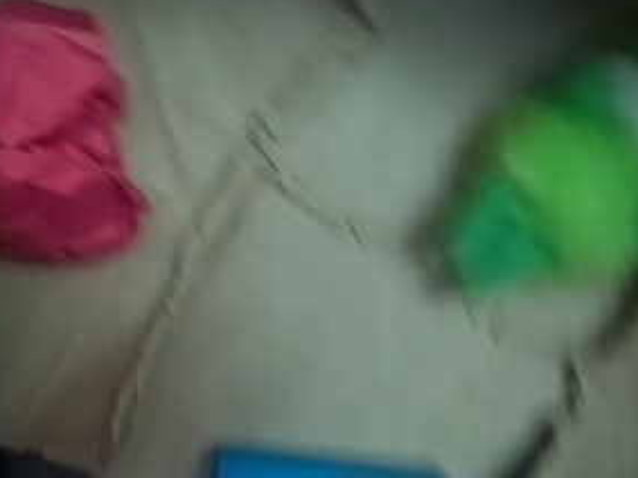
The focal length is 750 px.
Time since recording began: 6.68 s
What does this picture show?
A blurry view of a pale, creased surface with a crumpled pinkish-red item, a green and yellow-green object, and part of something blue.
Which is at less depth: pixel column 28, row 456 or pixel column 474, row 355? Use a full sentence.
Looking at pixel column 28, row 456 and pixel column 474, row 355, what sits nearer the lens is pixel column 28, row 456.
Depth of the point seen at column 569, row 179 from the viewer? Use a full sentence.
The point seen at column 569, row 179 sits 17.0 cm from the camera.
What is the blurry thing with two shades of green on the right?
It's too blurred to name for sure, but it's a bright green and yellow-green object.
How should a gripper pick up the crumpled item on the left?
Pinch a raised fold gently.
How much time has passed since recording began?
6.68 s
